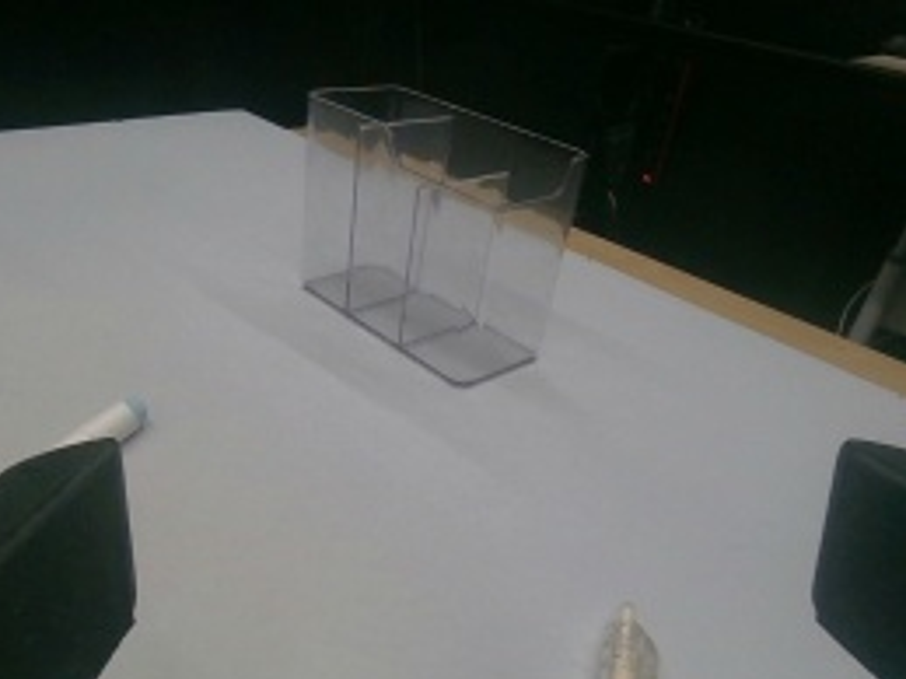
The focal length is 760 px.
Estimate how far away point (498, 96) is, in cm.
167.8
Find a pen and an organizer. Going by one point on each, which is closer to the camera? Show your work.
Pen: pixel (631, 656), depth ≈ 22.0 cm
Organizer: pixel (439, 190), depth ≈ 32.0 cm
Compare the depths: 22.0 < 32.0
Closer to the camera: pen
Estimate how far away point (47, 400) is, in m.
0.304
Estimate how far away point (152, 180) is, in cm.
53.7
